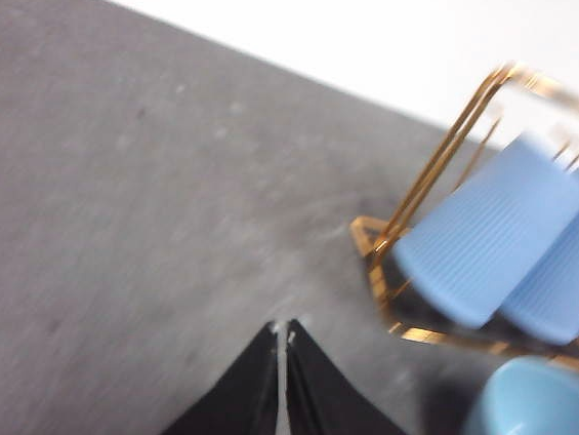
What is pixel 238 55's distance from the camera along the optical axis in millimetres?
690

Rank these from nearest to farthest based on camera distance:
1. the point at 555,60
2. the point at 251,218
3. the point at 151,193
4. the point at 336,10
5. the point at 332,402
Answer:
the point at 332,402 → the point at 151,193 → the point at 251,218 → the point at 336,10 → the point at 555,60

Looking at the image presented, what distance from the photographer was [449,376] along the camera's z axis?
336mm

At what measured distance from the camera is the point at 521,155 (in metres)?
0.293

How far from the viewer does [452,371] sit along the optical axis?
34.0cm

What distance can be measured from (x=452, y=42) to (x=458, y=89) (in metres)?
0.081

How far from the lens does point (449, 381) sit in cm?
33.2

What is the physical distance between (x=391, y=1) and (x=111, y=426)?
2.159 ft

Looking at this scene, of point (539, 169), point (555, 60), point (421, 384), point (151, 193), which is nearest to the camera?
point (539, 169)

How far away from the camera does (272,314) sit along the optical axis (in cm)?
31.2

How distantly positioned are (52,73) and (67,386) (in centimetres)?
33.0

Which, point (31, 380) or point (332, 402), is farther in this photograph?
point (31, 380)

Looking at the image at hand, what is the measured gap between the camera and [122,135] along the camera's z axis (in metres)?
0.406

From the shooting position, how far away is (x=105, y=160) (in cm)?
36.9

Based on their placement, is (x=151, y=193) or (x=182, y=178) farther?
(x=182, y=178)

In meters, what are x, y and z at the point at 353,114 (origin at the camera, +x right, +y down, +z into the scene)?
(0.094, -0.153, 0.694)

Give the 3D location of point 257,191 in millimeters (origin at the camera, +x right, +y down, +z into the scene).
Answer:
(-29, -24, 425)

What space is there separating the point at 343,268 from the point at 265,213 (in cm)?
8.1

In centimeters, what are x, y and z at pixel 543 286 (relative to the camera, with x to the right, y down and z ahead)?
(18.0, 4.9, 33.4)

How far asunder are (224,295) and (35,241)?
120mm

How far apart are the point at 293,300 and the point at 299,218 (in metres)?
0.105

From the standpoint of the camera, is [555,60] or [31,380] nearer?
[31,380]

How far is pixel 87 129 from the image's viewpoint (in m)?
0.391
